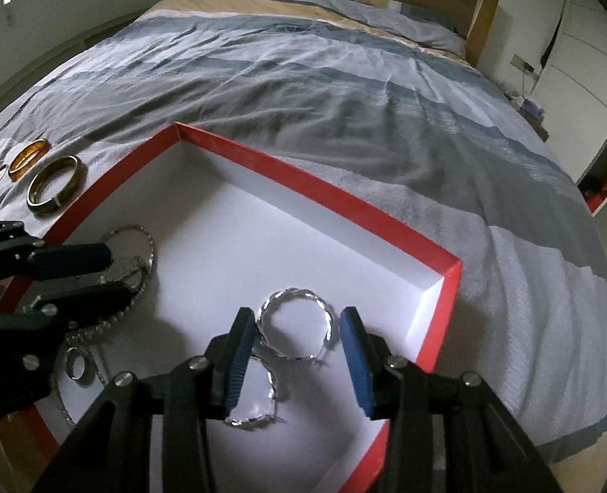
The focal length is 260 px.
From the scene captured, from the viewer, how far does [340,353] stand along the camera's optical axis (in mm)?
121

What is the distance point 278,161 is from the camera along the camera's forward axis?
13.4 centimetres

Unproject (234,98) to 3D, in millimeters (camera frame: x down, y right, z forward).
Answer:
(-163, -75, 243)

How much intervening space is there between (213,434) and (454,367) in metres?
0.131

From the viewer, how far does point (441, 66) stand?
548 millimetres

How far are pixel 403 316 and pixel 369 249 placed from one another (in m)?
0.042

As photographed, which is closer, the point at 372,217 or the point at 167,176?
the point at 372,217

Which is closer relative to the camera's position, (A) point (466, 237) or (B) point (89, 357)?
(B) point (89, 357)

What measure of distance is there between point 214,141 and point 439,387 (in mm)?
171

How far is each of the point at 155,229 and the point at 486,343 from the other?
22.4 centimetres

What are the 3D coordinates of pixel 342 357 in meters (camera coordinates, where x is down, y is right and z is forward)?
(0.055, 0.020, 0.120)

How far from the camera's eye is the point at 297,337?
0.124 metres

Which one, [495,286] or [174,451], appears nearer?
[174,451]

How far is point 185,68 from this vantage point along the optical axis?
306 mm

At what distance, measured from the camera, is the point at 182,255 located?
142 mm

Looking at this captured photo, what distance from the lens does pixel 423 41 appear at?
0.789m

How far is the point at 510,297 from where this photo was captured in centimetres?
14.1

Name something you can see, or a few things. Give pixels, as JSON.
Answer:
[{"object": "twisted silver hoop", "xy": [297, 329]}]
